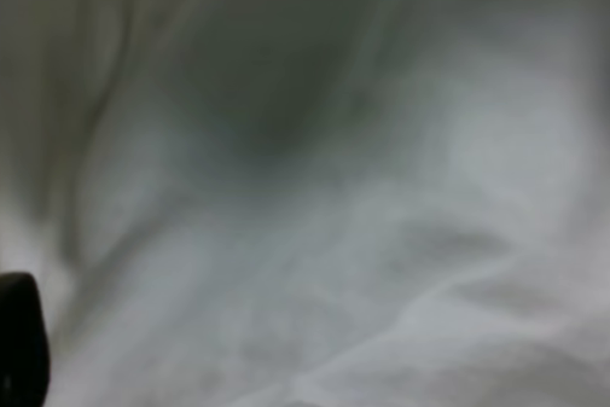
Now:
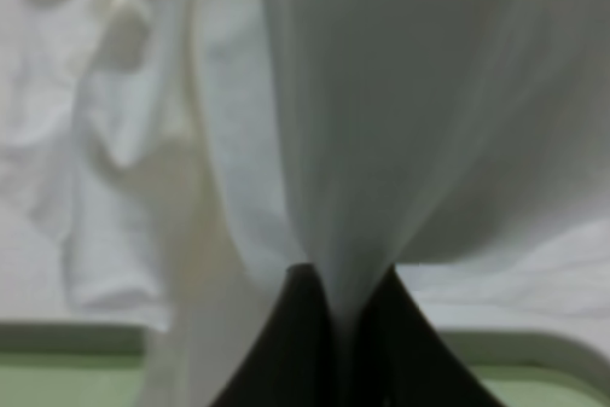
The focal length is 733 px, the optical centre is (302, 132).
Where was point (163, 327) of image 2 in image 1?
out of view
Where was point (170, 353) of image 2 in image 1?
out of view
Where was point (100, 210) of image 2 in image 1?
out of view
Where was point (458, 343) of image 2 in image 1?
out of view
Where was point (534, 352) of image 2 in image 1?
out of view
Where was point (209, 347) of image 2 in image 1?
out of view
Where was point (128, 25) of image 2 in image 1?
out of view
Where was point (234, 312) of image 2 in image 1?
out of view
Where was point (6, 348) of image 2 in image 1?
out of view
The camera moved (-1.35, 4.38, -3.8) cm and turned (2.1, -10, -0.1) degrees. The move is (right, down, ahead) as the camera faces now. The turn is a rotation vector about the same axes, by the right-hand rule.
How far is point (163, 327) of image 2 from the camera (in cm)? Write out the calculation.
Same point in image 1: out of view, so can't triangulate
Depth ≈ 25.0 cm
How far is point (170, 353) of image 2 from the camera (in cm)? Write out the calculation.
Same point in image 1: out of view, so can't triangulate
Depth ≈ 25.3 cm
